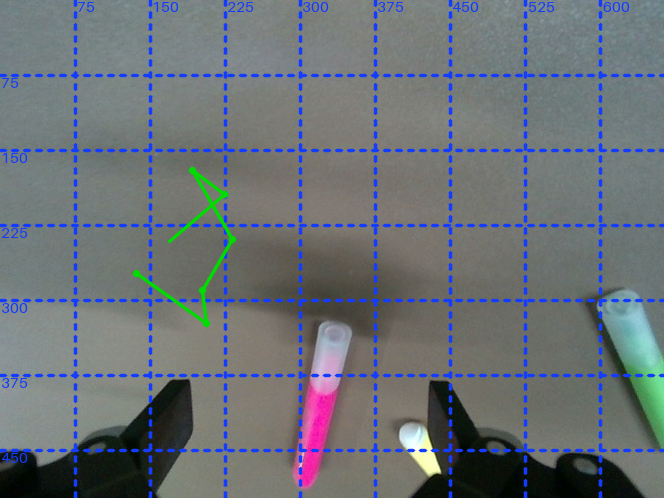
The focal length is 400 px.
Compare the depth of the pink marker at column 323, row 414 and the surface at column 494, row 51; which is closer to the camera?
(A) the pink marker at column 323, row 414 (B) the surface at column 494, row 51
B
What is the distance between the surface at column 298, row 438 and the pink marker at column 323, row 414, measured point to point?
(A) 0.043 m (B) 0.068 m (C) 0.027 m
A
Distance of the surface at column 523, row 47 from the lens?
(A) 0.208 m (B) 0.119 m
B
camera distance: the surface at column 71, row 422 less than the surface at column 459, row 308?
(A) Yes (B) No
B
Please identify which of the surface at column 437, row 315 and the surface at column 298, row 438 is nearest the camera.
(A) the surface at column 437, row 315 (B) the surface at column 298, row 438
A
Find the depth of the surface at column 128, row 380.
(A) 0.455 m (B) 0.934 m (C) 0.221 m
C
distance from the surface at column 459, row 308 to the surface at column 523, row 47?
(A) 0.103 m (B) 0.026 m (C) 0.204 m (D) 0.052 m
A
